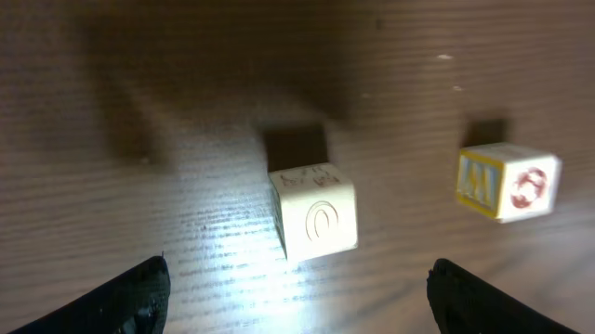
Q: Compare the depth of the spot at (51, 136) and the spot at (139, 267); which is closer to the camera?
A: The spot at (139, 267) is closest.
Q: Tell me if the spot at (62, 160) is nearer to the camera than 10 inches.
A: yes
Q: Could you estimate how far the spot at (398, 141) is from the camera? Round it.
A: It's roughly 6 inches from the lens.
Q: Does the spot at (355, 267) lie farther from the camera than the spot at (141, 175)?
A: yes
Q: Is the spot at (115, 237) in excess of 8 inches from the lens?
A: no
